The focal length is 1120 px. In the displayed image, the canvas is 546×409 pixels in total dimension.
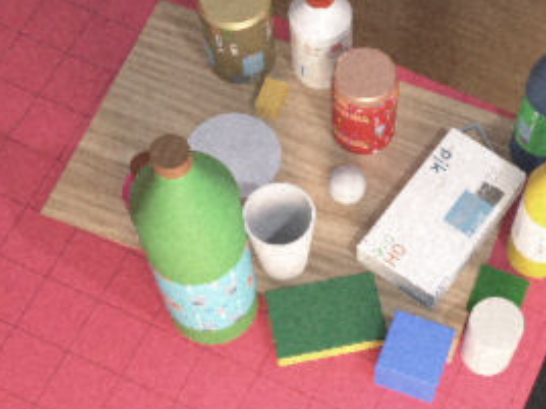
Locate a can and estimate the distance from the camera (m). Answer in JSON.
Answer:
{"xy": [237, 25], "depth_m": 1.128}

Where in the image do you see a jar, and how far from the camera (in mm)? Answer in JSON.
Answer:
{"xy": [363, 100], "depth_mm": 1083}

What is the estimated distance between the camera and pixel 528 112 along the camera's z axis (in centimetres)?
107.6

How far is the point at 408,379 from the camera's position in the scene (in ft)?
3.342

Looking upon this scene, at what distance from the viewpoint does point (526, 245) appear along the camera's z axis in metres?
1.059

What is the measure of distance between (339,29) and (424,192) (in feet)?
0.608

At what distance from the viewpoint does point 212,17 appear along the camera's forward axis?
1.132 metres

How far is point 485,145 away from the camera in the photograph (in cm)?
117.5

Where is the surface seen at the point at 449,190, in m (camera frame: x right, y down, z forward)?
(0.177, -0.015, 1.115)

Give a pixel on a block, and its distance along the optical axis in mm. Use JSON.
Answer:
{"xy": [414, 357], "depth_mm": 1020}

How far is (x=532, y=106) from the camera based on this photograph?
3.484 feet

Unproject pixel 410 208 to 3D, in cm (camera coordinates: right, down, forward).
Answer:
(13.7, 0.4, 110.9)

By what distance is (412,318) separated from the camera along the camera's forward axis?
1.036m

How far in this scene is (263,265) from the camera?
1.104 m

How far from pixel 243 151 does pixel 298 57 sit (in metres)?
0.114
